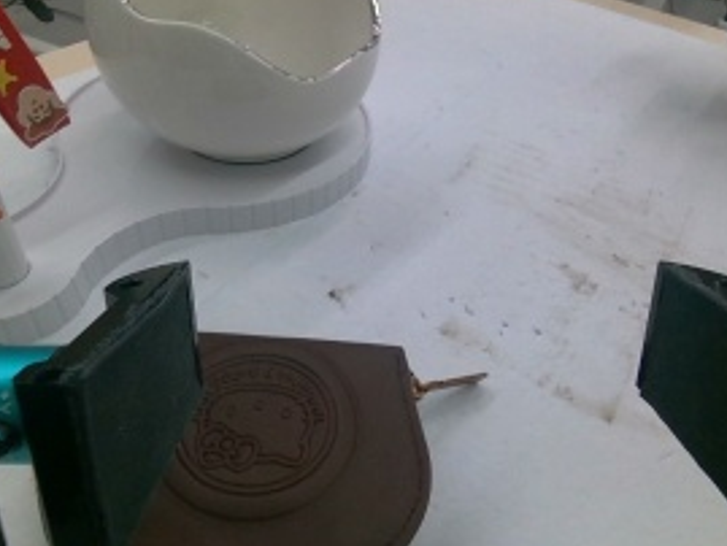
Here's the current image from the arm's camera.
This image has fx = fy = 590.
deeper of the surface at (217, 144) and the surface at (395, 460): the surface at (217, 144)
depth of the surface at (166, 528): 14.9 cm
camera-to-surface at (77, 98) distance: 32.9 cm
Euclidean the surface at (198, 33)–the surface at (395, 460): 17.2 cm
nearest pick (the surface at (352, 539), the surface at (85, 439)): the surface at (85, 439)
